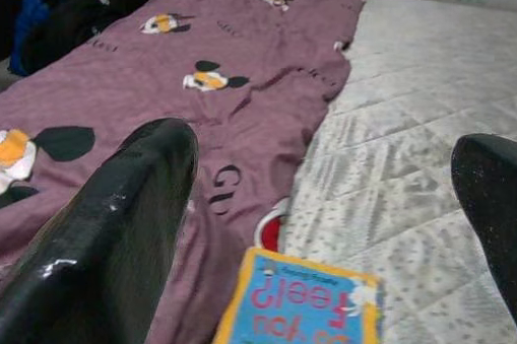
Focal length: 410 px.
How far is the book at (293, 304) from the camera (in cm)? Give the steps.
True size ~ 16.1 cm
Edge pixels: (230, 304), (377, 304)
Apparent size = 377 - 230 = 147 px
Depth = focal length * true size / apparent size = 410 * 16.1 / 147 = 44.9 cm
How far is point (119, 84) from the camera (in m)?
0.80
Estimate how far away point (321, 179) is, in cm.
63.0
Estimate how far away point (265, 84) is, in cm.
80.9
